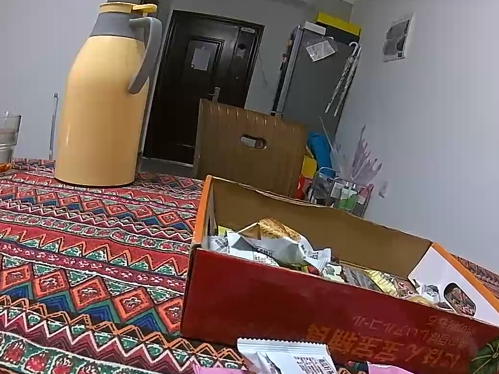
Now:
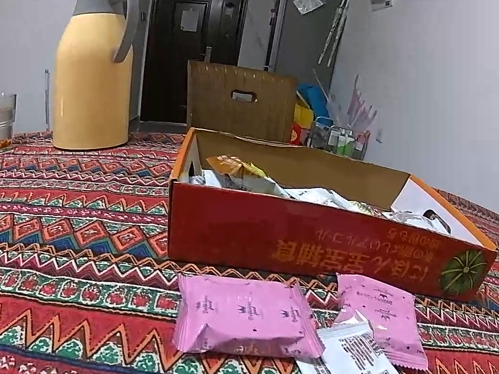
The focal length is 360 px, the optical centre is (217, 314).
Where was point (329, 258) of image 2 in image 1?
[362, 346]
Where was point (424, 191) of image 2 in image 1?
[446, 261]
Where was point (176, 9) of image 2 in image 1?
[189, 46]
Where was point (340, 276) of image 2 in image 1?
[371, 365]
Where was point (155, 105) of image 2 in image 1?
[158, 141]
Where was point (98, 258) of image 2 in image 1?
[97, 327]
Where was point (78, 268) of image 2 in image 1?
[73, 339]
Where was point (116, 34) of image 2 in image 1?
[133, 62]
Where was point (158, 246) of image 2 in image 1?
[167, 317]
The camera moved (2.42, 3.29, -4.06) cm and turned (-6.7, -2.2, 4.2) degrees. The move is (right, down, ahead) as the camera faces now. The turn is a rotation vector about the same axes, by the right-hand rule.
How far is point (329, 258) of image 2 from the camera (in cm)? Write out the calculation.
Match in image 1: (362, 346)
Lens distortion: too large to triangulate
Depth ≈ 29.1 cm
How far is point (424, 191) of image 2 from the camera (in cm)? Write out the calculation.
Match in image 1: (446, 261)
Lens distortion: too large to triangulate
Depth ≈ 41.3 cm
